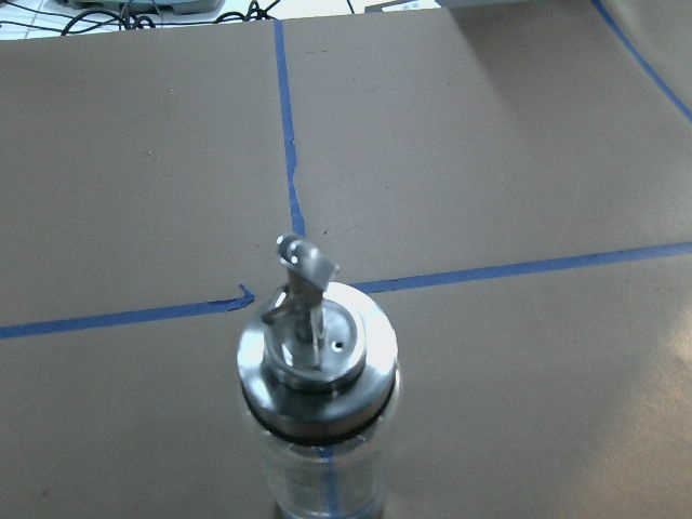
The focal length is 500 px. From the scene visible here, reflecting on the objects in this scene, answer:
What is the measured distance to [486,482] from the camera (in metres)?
0.290

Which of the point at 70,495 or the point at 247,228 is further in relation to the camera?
the point at 247,228

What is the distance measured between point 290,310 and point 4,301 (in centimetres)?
31.5

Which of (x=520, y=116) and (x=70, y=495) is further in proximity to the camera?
(x=520, y=116)

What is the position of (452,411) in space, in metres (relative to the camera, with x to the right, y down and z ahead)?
(0.066, 0.097, 0.316)

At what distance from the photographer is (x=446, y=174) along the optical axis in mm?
447

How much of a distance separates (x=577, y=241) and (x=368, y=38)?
1.127ft

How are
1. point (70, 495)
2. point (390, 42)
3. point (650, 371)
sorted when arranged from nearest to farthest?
point (70, 495)
point (650, 371)
point (390, 42)

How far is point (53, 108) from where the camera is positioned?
0.500m

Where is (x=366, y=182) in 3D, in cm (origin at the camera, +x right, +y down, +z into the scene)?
(1.6, -6.7, 43.9)

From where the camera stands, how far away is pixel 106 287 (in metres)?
0.371

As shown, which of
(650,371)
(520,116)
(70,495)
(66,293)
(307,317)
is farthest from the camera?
(520,116)

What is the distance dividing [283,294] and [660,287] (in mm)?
330

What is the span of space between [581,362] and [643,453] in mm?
63

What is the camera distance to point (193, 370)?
33.1 centimetres

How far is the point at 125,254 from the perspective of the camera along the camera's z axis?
0.389 meters

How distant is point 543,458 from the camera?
0.979 ft

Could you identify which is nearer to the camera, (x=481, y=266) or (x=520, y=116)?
(x=481, y=266)

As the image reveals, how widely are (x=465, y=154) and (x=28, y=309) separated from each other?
378 mm

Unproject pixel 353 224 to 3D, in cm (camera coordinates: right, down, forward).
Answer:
(0.5, -2.8, 41.1)

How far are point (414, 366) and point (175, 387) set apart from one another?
0.157m

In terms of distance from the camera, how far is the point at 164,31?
0.590m

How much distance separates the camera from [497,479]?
29.1 centimetres
